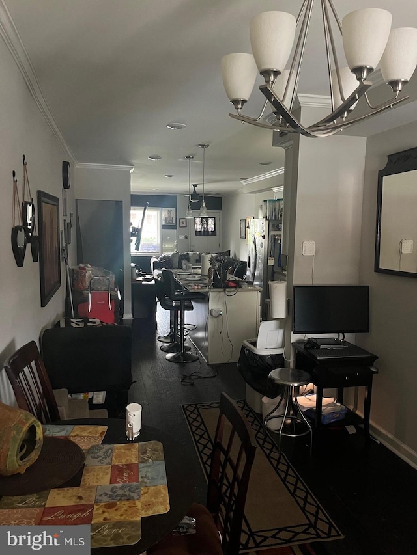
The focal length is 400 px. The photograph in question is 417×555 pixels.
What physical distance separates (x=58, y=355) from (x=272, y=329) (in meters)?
1.67

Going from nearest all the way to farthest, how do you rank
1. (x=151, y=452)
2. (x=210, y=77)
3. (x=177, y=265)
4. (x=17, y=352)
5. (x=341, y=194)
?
(x=151, y=452) → (x=17, y=352) → (x=210, y=77) → (x=341, y=194) → (x=177, y=265)

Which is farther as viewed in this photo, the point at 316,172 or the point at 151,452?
the point at 316,172

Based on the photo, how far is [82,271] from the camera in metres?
4.88

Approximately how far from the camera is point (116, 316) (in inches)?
190

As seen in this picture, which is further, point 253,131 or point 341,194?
point 253,131

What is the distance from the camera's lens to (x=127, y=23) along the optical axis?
1938 millimetres

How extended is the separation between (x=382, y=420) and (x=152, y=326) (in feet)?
13.2

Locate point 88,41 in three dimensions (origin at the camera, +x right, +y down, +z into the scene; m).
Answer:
(-0.64, -1.28, 2.13)

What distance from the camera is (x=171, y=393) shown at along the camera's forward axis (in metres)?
3.81

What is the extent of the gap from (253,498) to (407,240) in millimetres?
1911

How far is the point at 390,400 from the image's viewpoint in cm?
290

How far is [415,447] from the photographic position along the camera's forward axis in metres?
2.64

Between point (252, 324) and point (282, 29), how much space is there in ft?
12.4

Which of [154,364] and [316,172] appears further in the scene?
[154,364]

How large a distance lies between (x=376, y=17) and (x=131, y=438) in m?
1.70

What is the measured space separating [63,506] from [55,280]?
2.62 meters

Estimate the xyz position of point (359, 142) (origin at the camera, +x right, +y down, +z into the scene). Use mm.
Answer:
(1167, -1049, 3057)

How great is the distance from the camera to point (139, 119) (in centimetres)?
361

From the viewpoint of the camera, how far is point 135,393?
3797 millimetres

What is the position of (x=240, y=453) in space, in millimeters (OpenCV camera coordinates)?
(112, 628, 1405)

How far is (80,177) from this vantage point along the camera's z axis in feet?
20.3

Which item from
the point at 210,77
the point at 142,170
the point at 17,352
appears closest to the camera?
the point at 17,352
